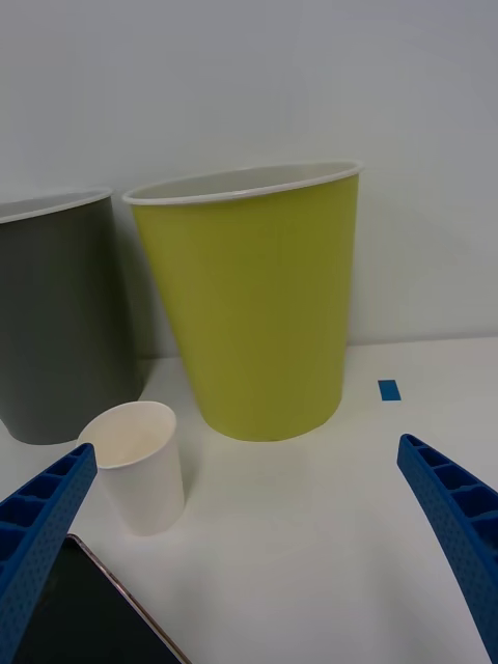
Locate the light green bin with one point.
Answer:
(259, 312)

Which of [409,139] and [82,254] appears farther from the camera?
[409,139]

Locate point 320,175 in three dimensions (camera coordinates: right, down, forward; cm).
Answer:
(7.1, -15.5, 40.0)

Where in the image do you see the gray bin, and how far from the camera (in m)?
[57, 323], 0.369 m

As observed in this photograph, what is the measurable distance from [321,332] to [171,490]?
17.3 cm

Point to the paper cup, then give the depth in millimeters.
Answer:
(141, 468), 268 millimeters

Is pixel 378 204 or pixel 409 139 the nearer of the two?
pixel 409 139

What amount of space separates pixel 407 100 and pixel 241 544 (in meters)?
0.43

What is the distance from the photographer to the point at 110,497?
29.0cm

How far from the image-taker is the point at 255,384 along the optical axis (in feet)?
1.16

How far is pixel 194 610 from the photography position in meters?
0.26

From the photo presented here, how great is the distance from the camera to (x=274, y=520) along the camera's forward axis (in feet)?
1.01

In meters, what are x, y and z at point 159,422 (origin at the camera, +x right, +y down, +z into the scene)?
(-0.068, 0.069, 0.313)

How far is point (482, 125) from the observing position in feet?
1.31

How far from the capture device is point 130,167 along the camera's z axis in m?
0.45

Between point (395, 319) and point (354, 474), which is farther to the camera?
point (395, 319)

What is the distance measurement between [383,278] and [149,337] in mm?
306

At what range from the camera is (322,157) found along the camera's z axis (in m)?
0.43

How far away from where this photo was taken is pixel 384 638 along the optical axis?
0.23 meters

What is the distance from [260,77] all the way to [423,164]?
189 millimetres
